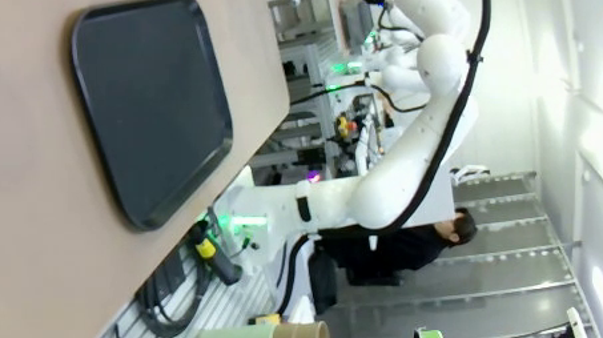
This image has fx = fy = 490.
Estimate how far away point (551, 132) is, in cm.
411.6
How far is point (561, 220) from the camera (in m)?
3.987
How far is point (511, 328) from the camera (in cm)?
330.3
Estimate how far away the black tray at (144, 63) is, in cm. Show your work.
True span ≈ 26.6 cm
Opposite edges: (128, 2), (181, 204)
Apparent span = √((181 - 128)² + (204 - 2)²) = 209 px
Depth = focal length · true span / apparent span = 490 · 26.6 / 209 = 62.4 cm
